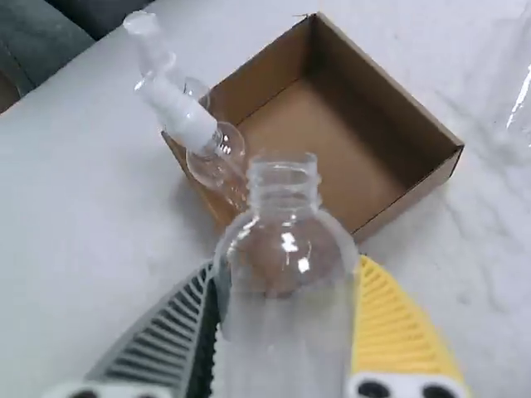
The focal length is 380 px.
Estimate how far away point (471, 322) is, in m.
0.239
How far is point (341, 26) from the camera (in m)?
0.304
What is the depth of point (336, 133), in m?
0.284
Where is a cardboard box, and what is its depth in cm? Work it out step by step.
Location: (331, 149)
Opposite edges: (256, 56), (414, 202)
Apparent size = √((414 - 256)² + (202 - 56)²) = 215 px
Actual size ≈ 14.9 cm
Distance = focal length × actual size / apparent size = 380 × 14.9 / 215 = 26.3 cm
